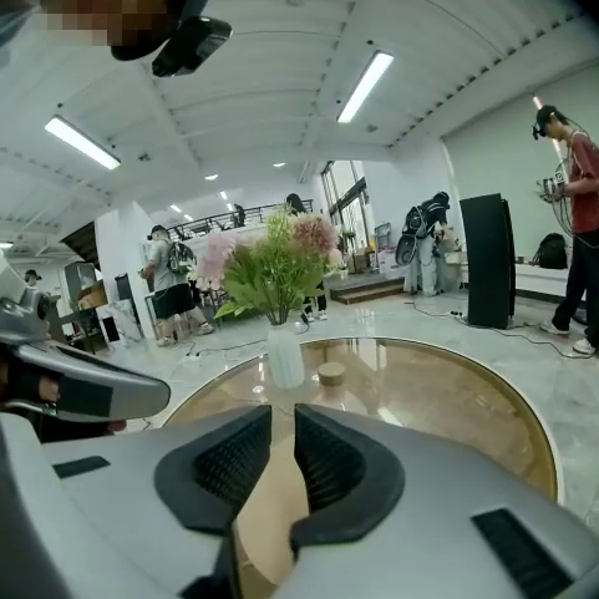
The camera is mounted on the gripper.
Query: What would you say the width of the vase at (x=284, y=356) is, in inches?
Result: 2.3 in
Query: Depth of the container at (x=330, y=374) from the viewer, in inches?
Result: 7.2 in
